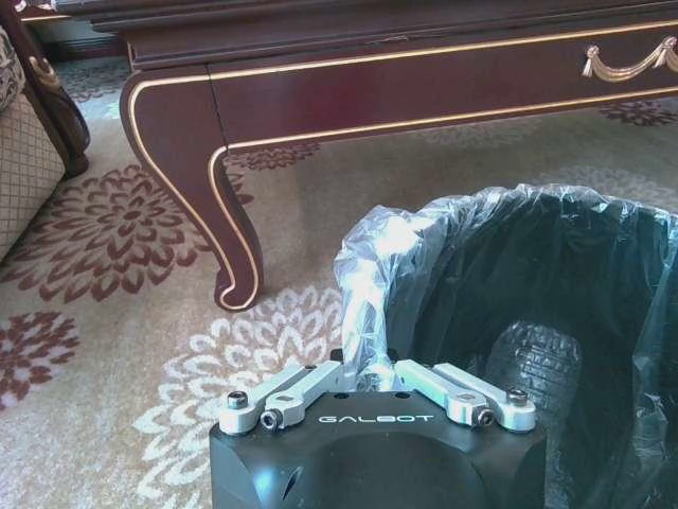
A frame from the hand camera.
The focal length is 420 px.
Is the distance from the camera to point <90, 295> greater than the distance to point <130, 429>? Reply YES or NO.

YES

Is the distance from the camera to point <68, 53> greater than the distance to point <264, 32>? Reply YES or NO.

YES

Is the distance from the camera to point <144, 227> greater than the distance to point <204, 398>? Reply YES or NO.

YES

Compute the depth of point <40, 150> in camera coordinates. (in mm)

Roughly 1035 millimeters from the viewpoint.

